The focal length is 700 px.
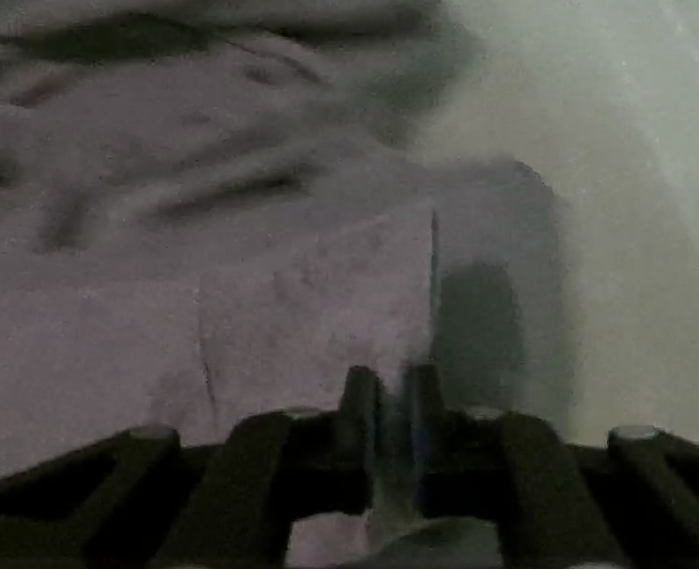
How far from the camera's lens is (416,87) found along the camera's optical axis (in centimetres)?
29.6

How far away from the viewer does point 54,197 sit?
28.7cm

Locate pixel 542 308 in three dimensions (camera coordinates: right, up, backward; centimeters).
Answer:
(6.6, -0.9, -23.5)

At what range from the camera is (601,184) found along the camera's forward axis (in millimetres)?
259

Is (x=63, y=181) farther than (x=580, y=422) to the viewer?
Yes

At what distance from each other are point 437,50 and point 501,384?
153mm

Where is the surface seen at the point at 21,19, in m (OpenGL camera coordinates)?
(-0.188, 0.144, -0.344)

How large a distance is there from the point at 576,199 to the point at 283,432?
7.74 inches

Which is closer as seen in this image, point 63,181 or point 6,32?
point 63,181

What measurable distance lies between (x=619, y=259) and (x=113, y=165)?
0.216m

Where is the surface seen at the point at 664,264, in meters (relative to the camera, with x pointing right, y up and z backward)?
(0.113, 0.005, -0.235)

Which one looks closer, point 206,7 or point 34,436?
point 34,436

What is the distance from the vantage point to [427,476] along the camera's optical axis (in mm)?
94

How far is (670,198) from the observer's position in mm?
249

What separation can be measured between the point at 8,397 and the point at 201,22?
0.205 m

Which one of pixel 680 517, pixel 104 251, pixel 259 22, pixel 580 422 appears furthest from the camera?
pixel 259 22

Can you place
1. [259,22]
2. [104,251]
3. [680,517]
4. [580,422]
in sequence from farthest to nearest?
[259,22]
[104,251]
[580,422]
[680,517]

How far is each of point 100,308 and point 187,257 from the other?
38 mm

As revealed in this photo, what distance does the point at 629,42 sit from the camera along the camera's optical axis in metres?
0.297

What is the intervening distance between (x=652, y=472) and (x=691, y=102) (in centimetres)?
24.5

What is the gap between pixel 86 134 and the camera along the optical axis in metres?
0.314

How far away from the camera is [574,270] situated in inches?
9.54

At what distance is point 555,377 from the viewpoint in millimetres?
223
